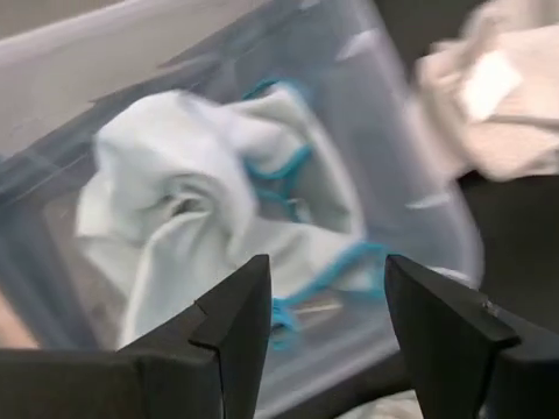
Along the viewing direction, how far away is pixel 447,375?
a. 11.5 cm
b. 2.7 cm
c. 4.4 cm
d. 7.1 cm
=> d. 7.1 cm
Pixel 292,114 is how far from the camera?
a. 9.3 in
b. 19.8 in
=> a. 9.3 in
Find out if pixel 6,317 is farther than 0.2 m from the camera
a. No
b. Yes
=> b. Yes
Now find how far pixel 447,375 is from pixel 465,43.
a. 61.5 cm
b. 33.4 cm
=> b. 33.4 cm
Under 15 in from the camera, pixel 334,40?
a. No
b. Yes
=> b. Yes
